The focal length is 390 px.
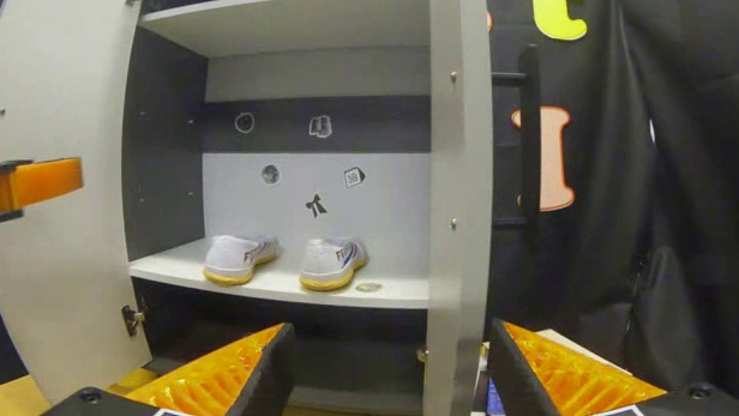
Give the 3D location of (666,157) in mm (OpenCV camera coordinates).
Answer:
(764, -124, 765)

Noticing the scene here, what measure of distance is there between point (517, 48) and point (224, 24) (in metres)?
0.79

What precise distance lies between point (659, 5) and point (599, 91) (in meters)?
0.35

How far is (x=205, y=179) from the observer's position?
2.537 ft

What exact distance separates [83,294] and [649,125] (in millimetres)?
1299

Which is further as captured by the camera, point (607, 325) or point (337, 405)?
point (607, 325)

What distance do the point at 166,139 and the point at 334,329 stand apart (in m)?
0.50

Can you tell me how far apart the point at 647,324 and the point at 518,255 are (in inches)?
18.11

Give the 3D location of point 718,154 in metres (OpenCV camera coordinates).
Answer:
(0.744, -0.103, 0.559)

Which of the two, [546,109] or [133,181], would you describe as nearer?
[133,181]

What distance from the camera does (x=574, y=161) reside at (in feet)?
3.08

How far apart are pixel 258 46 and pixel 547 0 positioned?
865mm

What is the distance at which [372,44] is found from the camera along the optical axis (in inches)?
26.67

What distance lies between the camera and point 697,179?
2.118 feet

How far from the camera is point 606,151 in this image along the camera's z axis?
0.91 metres

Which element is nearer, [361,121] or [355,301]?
[355,301]

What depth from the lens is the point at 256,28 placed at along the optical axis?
1.862 ft

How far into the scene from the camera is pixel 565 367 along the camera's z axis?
0.344ft

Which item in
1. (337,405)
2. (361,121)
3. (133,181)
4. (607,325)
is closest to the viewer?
(337,405)

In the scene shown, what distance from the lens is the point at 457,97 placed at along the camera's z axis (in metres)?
0.20

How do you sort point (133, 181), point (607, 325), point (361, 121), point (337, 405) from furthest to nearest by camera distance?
point (607, 325)
point (361, 121)
point (133, 181)
point (337, 405)

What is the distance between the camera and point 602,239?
92.8 centimetres

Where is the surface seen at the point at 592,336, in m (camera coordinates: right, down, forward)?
(0.643, 0.453, 0.941)
